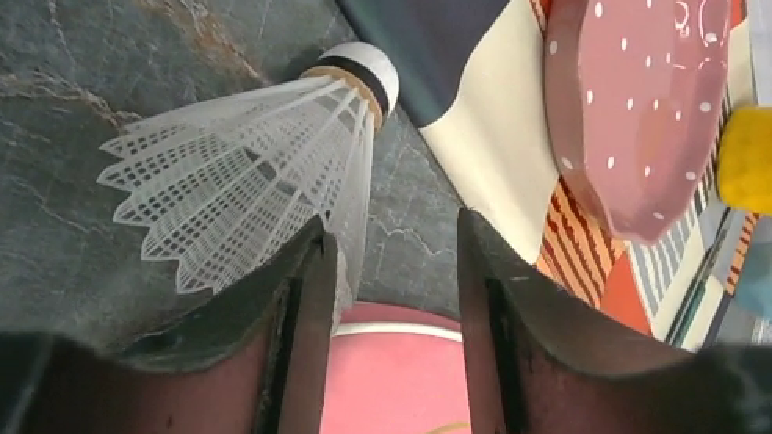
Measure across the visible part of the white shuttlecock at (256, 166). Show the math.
Real size: about 6.9 cm
Edges: (114, 154), (370, 176)
Size in pixels = sqrt((370 - 114)^2 + (176 - 154)^2) = 257 px
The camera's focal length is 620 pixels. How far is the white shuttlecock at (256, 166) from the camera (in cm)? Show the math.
Depth = focal length * real size / size in pixels = 620 * 6.9 / 257 = 16.6 cm
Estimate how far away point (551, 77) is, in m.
0.27
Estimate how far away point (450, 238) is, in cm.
24.3
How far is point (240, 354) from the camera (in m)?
0.07
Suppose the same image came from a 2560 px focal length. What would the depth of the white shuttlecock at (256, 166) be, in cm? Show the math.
Depth = focal length * real size / size in pixels = 2560 * 6.9 / 257 = 68.7 cm
